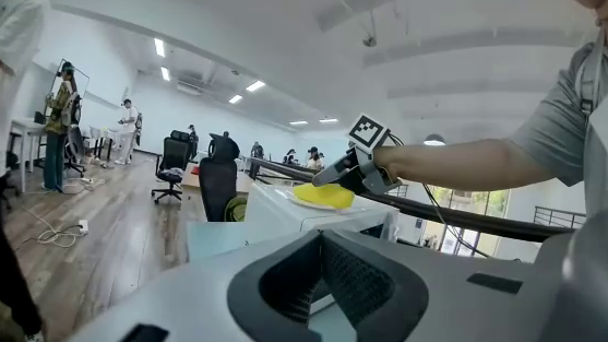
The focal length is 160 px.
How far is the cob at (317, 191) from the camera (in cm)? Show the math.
Physical span ≈ 14.0 cm
Edge pixels: (296, 187), (353, 200)
Span in the image = √((353 - 296)² + (200 - 187)²) = 58 px
Depth = focal length · physical span / span in the image = 160 · 14.0 / 58 = 38.6 cm
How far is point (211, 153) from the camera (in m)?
0.856
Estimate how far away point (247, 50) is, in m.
1.936
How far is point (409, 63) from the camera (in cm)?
315.7
